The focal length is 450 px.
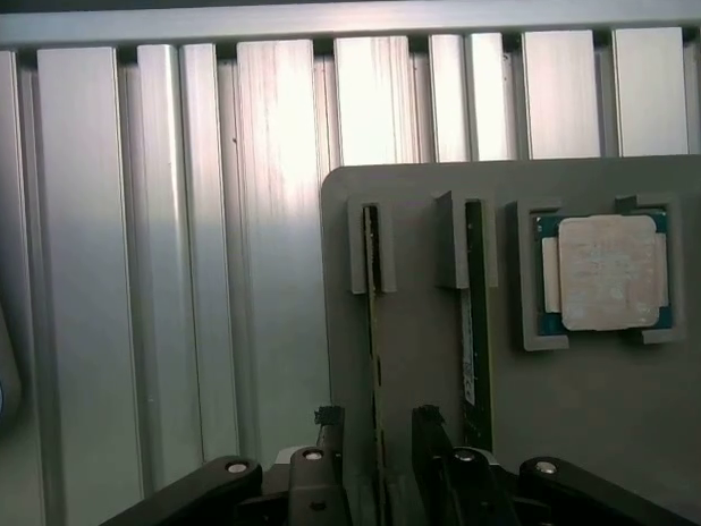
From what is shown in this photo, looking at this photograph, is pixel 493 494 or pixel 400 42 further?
pixel 400 42

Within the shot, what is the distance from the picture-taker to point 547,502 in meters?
0.091

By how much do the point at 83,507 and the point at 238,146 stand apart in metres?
0.160

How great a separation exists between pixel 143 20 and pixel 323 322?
0.144 meters

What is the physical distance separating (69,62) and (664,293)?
0.825 ft

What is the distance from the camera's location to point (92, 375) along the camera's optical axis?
0.588 ft

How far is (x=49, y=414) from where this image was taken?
7.02 inches

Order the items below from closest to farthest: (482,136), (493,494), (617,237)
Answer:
(493,494)
(617,237)
(482,136)

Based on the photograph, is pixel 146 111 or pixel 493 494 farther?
pixel 146 111

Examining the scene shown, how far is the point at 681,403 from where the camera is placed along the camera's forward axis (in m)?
0.180

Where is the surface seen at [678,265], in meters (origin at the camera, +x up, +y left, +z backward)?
(-0.001, -0.126, -0.169)

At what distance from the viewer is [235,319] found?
183 mm

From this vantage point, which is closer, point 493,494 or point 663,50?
point 493,494

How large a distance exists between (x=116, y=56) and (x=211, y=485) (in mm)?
173

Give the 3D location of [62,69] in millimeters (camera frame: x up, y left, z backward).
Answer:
(78, 116, -180)

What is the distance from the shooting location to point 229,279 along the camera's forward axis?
18.4cm

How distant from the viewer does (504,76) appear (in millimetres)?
190

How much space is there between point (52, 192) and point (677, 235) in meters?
0.247

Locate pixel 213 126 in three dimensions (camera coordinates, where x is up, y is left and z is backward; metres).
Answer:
(0.056, 0.056, -0.185)

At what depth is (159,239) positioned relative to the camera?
182 millimetres

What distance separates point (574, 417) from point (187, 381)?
15.8 cm

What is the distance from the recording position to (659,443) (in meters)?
0.180

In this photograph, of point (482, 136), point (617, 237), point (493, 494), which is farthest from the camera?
point (482, 136)
